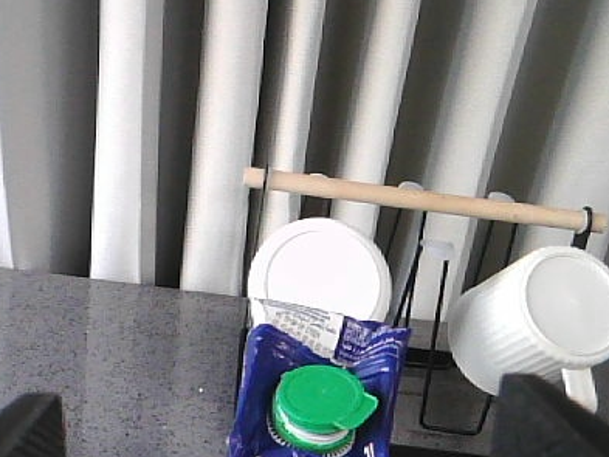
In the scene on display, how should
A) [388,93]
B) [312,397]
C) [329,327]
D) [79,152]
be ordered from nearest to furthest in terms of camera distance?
[312,397]
[329,327]
[388,93]
[79,152]

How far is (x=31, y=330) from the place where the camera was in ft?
1.969

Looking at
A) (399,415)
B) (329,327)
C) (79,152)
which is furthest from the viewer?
(79,152)

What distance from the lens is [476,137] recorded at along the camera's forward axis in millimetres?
622

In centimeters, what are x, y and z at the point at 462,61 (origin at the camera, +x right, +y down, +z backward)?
(12.5, -13.2, -60.6)

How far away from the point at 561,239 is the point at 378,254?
0.629ft

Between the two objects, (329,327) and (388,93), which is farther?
(388,93)

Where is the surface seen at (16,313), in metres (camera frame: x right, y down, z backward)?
(-0.235, 0.070, -0.620)

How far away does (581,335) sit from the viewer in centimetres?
44.7

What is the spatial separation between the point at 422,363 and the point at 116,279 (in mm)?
284

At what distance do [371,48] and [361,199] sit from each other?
0.150 metres

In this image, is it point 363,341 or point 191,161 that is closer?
point 363,341

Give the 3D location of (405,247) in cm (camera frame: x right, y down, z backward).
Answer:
(8.9, 1.7, -67.2)

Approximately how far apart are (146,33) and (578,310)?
0.376m

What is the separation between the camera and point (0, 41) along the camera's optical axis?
0.592m

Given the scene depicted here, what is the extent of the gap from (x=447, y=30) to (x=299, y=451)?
440 millimetres

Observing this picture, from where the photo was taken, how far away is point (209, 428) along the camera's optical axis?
0.525 meters

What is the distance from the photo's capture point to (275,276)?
0.451 metres

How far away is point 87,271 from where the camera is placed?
2.381 feet

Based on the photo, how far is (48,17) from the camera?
60.7 cm

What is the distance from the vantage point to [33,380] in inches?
21.47

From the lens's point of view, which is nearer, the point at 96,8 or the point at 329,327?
the point at 329,327

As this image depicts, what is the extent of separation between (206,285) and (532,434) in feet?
1.995
